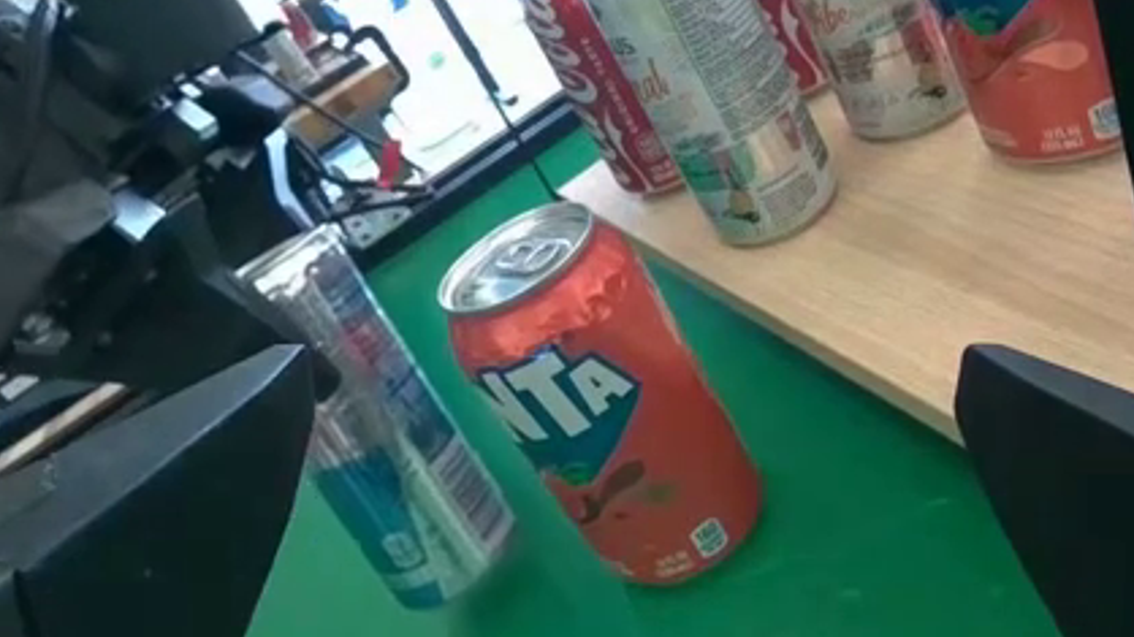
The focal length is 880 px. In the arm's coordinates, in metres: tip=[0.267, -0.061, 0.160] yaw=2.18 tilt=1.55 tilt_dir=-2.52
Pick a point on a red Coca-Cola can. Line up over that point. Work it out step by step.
Red Coca-Cola can: at (557, 12)
Going straight down, the gripper lands: below the image
Error right in the image ≈ -0.010 m
Error up in the image ≈ 0.314 m
Image right, in the arm's axes = (cos(yaw), sin(yaw)) = (cos(2.18), sin(2.18)) = (-0.572, 0.820)
Image up, in the arm's axes = (-sin(yaw), cos(yaw)) = (-0.820, -0.572)
Move = error right × image right + error up × image up = -0.010 × (-0.572, 0.820) + 0.314 × (-0.820, -0.572) = (-0.252, -0.188) m
Target = tip + move = (0.267, -0.061) + (-0.252, -0.188) = (0.015, -0.249) m
Distance to move = √((-0.252)² + (-0.188)²) = 0.314 m
Lined up to begin with (within 0.02 m)? 0.314 ≥ 0.02, so no
